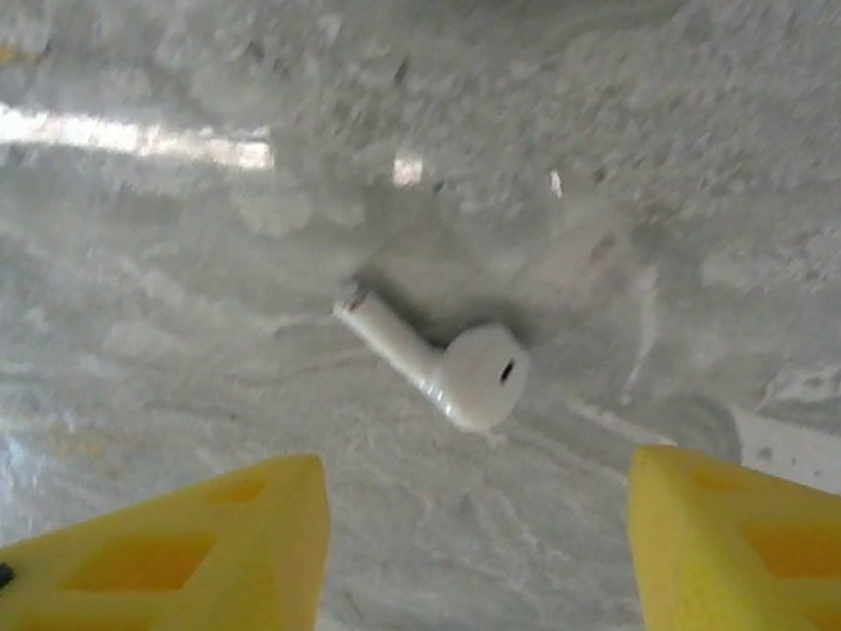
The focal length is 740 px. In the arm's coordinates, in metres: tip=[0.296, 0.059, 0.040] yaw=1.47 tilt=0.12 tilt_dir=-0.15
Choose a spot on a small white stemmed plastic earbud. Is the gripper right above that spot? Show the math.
Small white stemmed plastic earbud: at (453, 367)
Going straight down, the gripper lands at: (476, 350)
Error right in the image ≈ -0.004 m
Error up in the image ≈ -0.003 m
Image right, in the arm's axes = (cos(yaw), sin(yaw)) = (cos(1.47), sin(1.47)) = (0.101, 0.995)
Image up, in the arm's axes = (-sin(yaw), cos(yaw)) = (-0.995, 0.101)
Move = error right · image right + error up · image up = -0.004 · (0.101, 0.995) + (-0.003) · (-0.995, 0.101) = (0.003, -0.004) m
Target = tip + move = (0.296, 0.059) + (0.003, -0.004) = (0.299, 0.055) m
Length of the move = √(0.003² + (-0.004)²) = 0.005 m
Lined up (within 0.02 m)? 0.005 < 0.02, so yes
